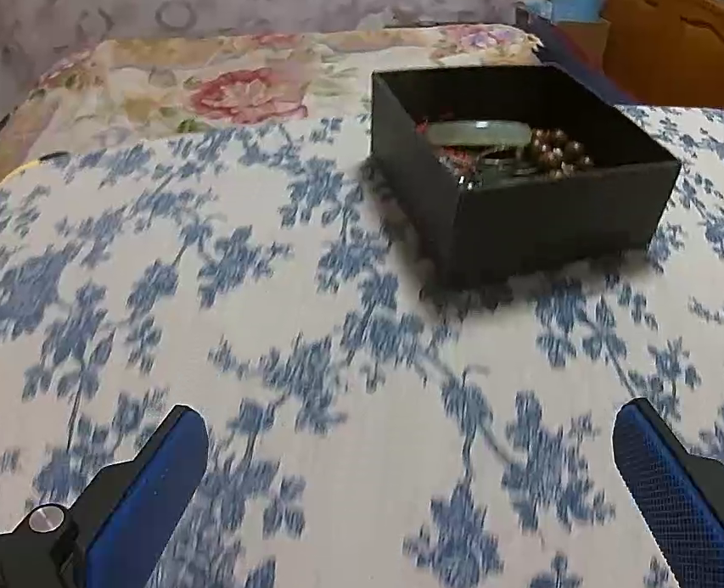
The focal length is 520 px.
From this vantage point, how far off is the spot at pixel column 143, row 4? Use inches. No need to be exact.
65 in
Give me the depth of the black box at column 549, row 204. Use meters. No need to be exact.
0.21 m
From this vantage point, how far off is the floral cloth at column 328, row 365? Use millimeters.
209 mm
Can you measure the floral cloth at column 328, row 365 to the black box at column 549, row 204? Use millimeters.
115 mm
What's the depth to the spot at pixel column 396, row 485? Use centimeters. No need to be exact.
17 cm
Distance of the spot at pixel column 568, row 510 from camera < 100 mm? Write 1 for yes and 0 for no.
0
